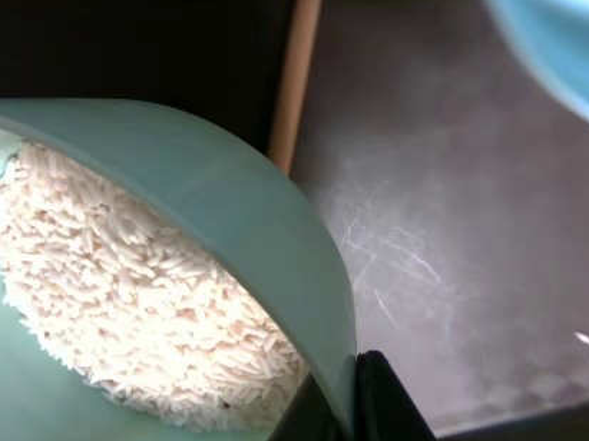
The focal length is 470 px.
In this picture, how far from the camera is pixel (88,302) in m? ~0.130 m
In this picture, how far from the camera is pixel (371,415) in m? ~0.066 m
In this picture, how far from the camera is pixel (553,26) in m? ~0.119 m
In this picture, how far from the camera is pixel (293,145) in m? ~0.147 m
